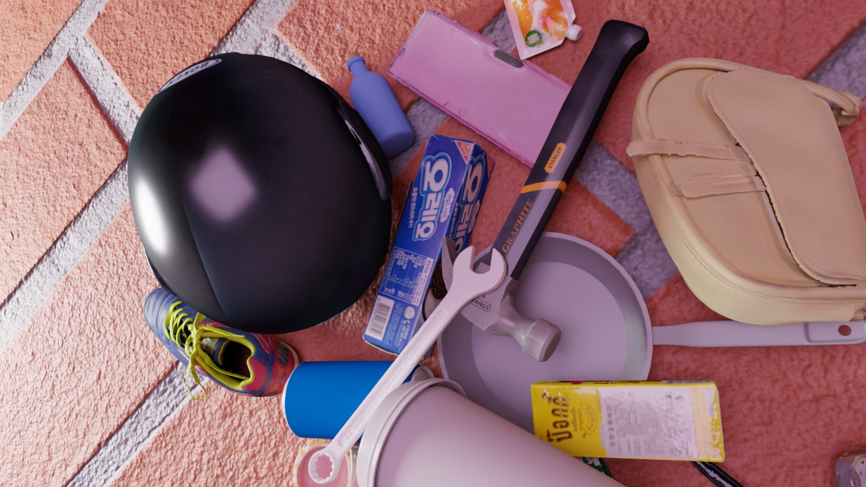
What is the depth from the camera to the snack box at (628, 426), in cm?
51.6
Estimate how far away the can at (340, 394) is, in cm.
63.2
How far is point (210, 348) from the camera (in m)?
0.672
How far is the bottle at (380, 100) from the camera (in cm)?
70.3
